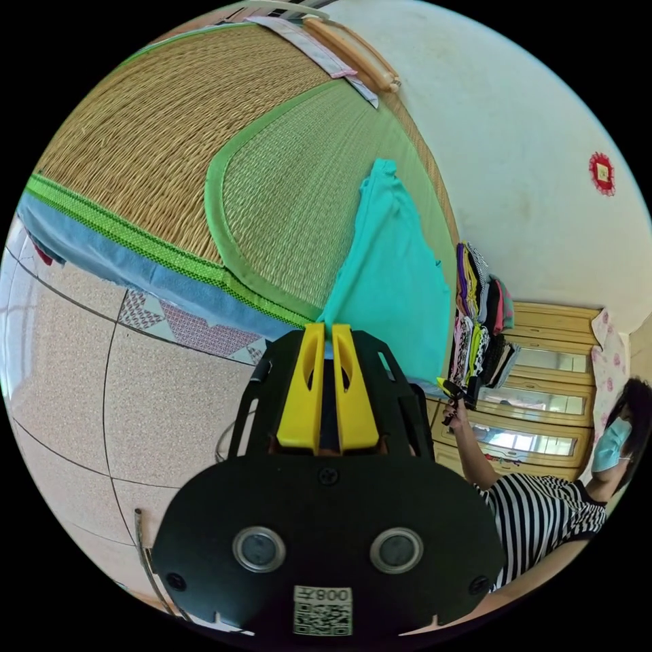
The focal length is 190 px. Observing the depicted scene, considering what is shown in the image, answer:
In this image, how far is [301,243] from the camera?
0.203m

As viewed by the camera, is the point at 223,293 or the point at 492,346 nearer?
the point at 223,293

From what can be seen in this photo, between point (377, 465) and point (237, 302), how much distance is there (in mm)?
176

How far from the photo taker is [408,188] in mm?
430

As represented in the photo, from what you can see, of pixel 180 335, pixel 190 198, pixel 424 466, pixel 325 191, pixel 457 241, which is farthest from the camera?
pixel 457 241

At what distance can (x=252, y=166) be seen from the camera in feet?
0.466

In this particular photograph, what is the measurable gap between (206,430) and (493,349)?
1.951m

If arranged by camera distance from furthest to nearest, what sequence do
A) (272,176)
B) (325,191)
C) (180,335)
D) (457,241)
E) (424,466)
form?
(457,241) > (180,335) > (325,191) > (272,176) > (424,466)

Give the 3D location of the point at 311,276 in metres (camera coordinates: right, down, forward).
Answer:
(-0.020, -0.064, 0.217)

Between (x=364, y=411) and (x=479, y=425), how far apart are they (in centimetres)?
218.0

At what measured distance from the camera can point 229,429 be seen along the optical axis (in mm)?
755

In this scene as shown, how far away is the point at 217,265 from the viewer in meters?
0.137

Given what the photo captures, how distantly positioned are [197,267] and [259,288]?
0.061 meters

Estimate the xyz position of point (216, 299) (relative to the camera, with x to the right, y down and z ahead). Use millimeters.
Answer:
(-109, -30, 166)

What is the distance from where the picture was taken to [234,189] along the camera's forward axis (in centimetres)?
13.5

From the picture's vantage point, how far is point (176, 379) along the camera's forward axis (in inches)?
22.87

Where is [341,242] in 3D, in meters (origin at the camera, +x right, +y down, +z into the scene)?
(0.018, -0.124, 0.253)

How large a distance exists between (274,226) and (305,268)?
5.9 centimetres

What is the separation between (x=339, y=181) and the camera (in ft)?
0.786

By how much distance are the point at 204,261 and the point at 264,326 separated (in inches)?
4.05

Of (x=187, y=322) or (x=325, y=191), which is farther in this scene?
(x=187, y=322)

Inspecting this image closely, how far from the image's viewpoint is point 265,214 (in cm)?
16.2
